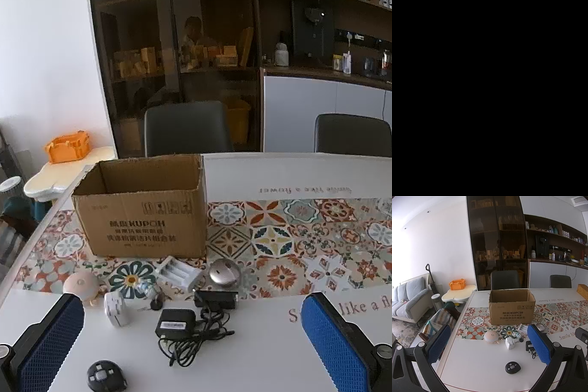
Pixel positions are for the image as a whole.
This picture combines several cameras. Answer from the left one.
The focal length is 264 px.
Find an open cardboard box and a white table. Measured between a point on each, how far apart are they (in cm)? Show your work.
Open cardboard box: pixel (146, 217), depth ≈ 44.2 cm
White table: pixel (253, 388), depth ≈ 29.4 cm
Offset in the image plane ≈ 27.9 cm
Depth offset = 44.2 − 29.4 = 14.8 cm
Total distance = √(offset in the image plane² + depth offset²) = √(27.9² + 14.8²) = 31.6 cm
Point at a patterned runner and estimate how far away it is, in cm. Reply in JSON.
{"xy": [317, 242], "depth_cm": 50.1}
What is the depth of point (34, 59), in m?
1.40
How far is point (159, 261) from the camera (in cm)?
50.3
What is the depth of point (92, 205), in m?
0.44
